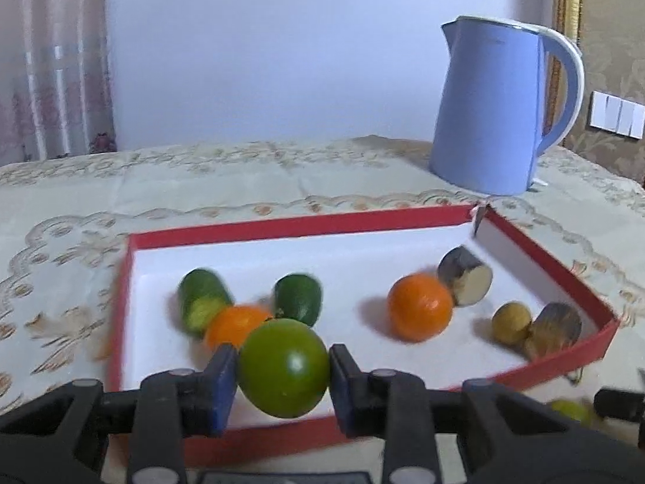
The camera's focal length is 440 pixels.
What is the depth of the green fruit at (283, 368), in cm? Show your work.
True size ≈ 3.3 cm
Opposite edges: (283, 318), (283, 417)
Apparent size = 417 − 318 = 99 px
Distance from the camera = focal length × true size / apparent size = 440 × 3.3 / 99 = 14.7 cm
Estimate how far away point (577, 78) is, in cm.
44.4
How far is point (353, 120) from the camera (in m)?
1.145
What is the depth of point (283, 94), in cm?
114.4
